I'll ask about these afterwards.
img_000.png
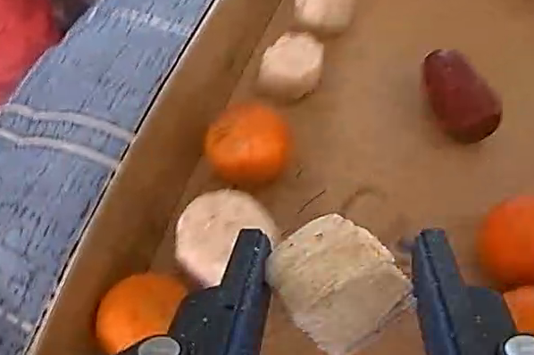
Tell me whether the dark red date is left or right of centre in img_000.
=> right
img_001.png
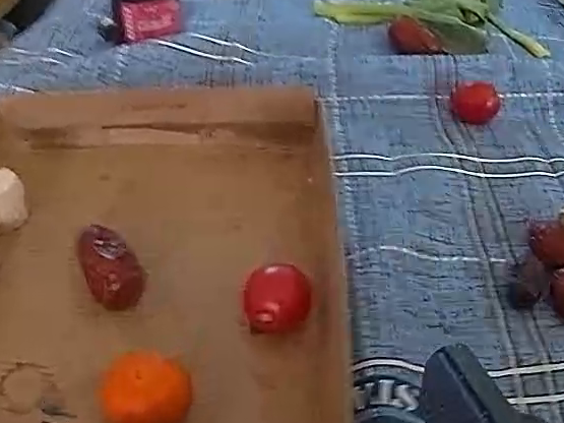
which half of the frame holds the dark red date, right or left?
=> left
